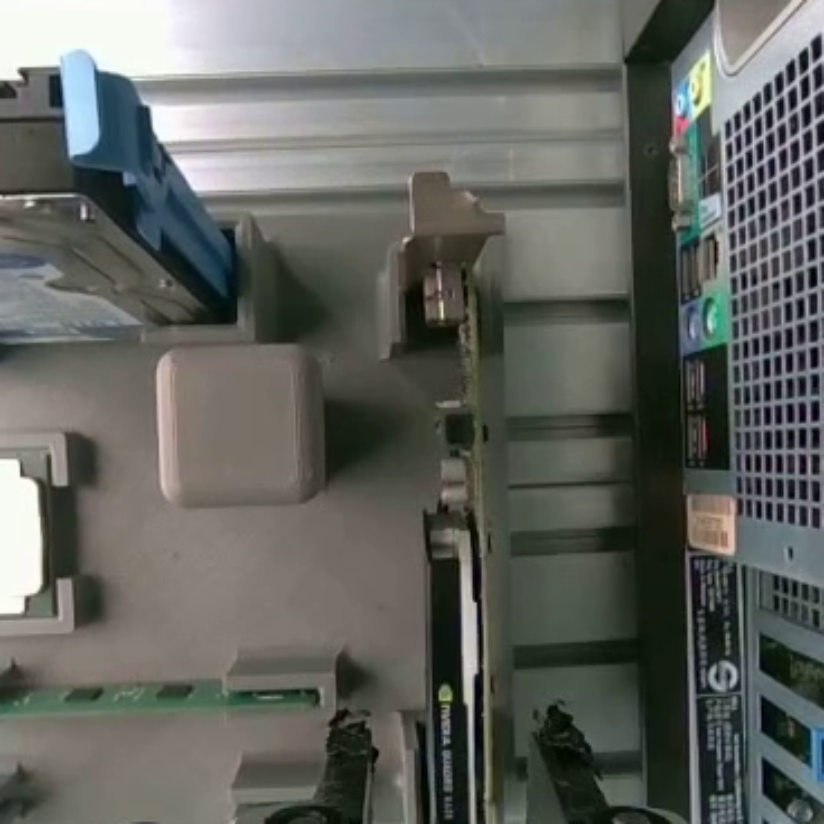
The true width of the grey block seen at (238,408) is 30 mm.
